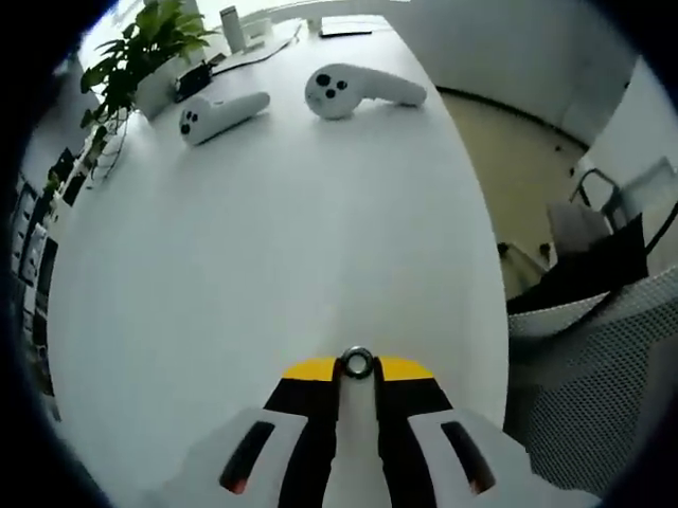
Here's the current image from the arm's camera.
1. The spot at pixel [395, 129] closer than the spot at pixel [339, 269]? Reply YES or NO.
NO.
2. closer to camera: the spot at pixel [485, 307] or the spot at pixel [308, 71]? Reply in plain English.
The spot at pixel [485, 307], it seems.
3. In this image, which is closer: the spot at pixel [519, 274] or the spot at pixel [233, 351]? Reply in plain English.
It's the spot at pixel [233, 351].
